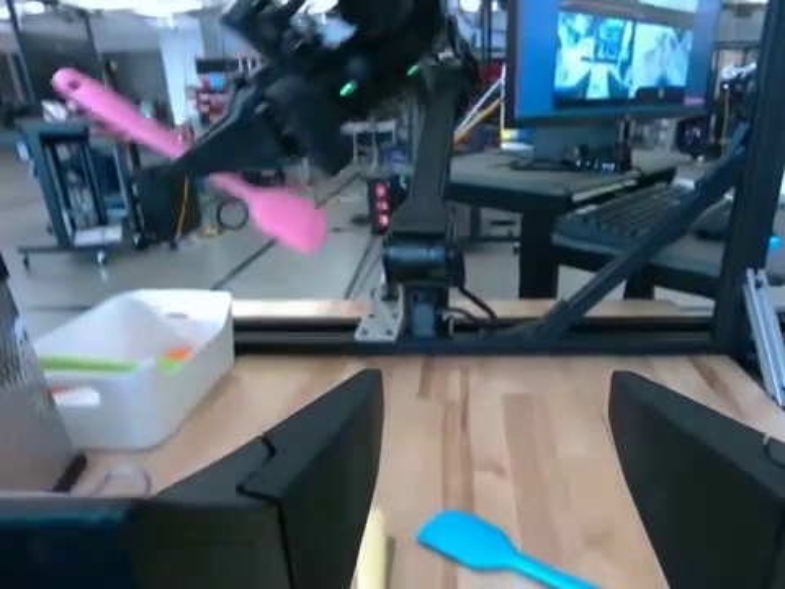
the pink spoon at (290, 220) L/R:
left
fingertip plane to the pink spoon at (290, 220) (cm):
30.5
